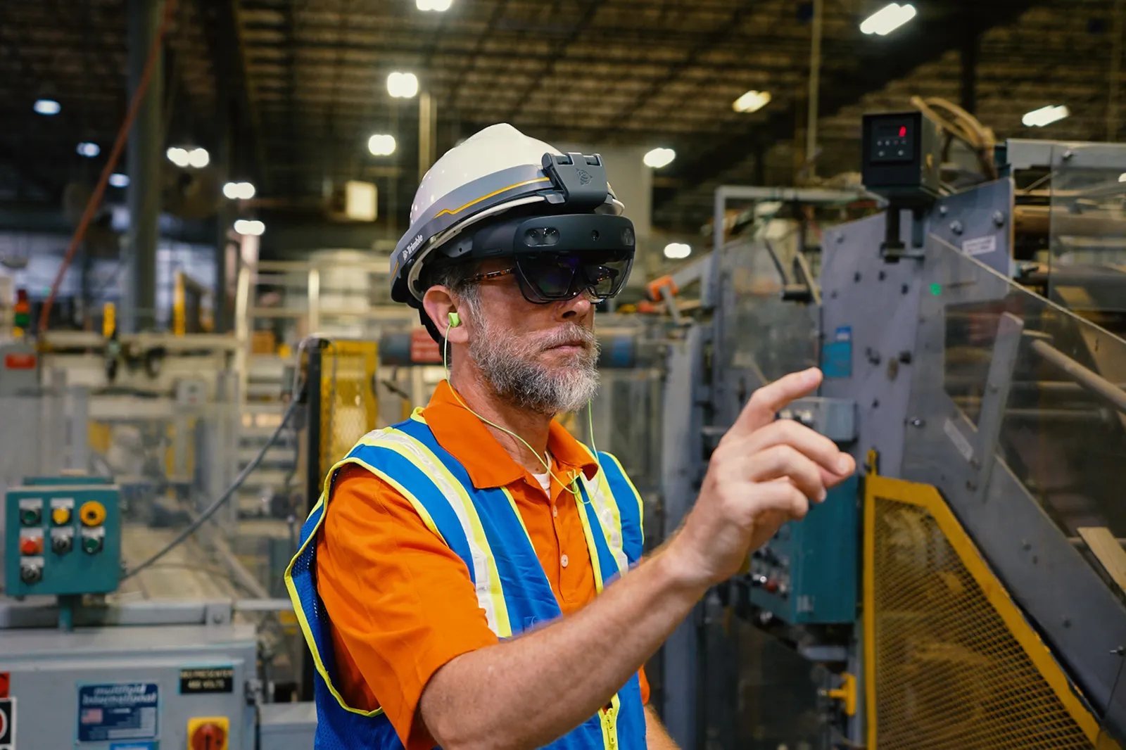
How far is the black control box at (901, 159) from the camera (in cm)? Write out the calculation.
Opposite edges: (901, 112), (901, 207)
Real size: about 31.3 cm
Size in the image = 207 - 112 = 95 px
Focal length: about 950 px
Distance = focal length * real size / size in the image = 950 * 31.3 / 95 = 313.0 cm
